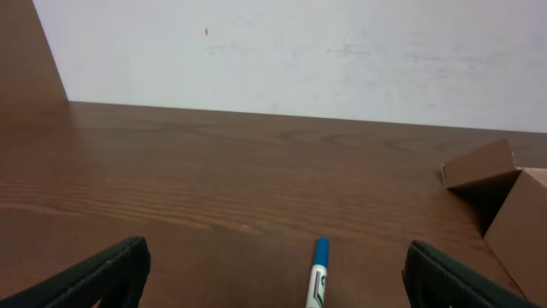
From the camera's view, which side of the gripper is the blue marker at (318, 279) on, left or right?
Right.

If the robot shifts sideways to the camera's right, does it go toward or away from the box at (472, 169)?
Toward.

